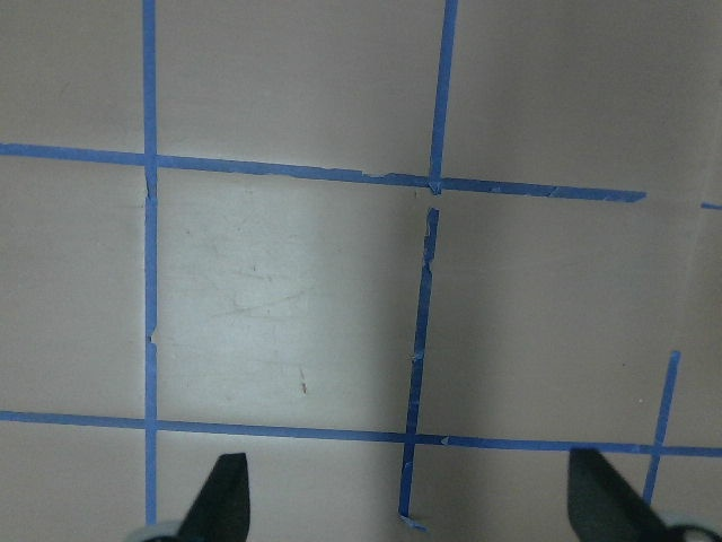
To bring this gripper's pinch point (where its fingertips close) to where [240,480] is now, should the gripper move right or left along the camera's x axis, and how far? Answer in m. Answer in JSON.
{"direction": "left", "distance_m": 0.044}

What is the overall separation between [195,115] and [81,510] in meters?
0.392

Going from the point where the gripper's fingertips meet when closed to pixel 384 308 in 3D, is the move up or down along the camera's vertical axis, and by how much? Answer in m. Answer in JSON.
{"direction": "up", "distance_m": 0.026}

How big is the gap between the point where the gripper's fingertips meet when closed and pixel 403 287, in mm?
307

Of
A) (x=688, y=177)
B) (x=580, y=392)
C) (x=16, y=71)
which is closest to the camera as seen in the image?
(x=16, y=71)

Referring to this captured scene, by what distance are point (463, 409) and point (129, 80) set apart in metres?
0.406

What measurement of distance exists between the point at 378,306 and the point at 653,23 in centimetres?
32.3

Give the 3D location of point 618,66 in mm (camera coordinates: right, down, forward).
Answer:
(208, -169, 426)

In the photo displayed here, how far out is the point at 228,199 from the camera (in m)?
0.444

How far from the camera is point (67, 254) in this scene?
17.76 inches

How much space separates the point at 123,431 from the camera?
48.9cm

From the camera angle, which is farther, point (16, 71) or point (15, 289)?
point (15, 289)

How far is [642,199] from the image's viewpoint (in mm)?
451

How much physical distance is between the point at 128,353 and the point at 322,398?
7.08 inches

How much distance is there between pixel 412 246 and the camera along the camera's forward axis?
17.95 inches

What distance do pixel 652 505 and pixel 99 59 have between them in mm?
648

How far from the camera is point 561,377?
48.6 centimetres

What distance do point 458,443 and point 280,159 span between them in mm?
309

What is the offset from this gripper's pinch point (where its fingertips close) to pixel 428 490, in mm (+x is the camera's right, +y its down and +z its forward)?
(50, 154, 349)

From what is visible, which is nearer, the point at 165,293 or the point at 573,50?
the point at 573,50

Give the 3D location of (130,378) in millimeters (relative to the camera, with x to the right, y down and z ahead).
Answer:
(-213, 96, 477)

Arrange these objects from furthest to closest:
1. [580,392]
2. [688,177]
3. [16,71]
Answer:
1. [580,392]
2. [688,177]
3. [16,71]

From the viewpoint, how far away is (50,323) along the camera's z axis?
0.464 meters

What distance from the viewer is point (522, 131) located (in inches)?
17.18

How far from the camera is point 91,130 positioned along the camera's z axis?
1.408 feet

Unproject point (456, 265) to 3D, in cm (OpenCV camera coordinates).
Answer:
(8.1, -0.6, 46.0)

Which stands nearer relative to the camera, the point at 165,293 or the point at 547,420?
the point at 165,293
